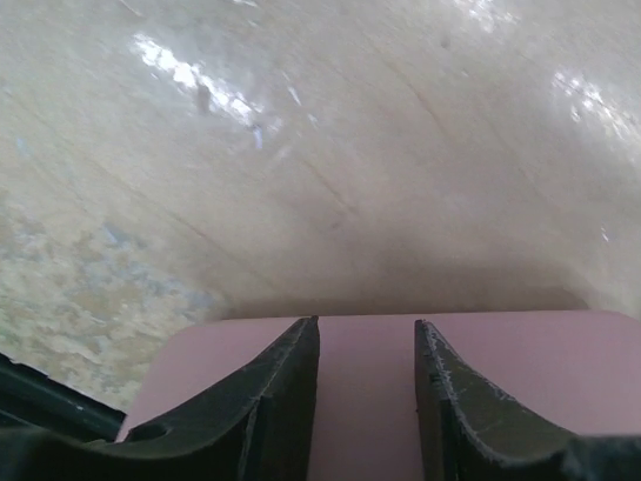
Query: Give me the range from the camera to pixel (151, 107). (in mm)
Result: 178
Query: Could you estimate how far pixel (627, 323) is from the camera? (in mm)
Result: 160
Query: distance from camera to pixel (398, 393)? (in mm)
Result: 148
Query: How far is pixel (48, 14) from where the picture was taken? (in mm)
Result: 170
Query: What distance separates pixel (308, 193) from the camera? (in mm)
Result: 184
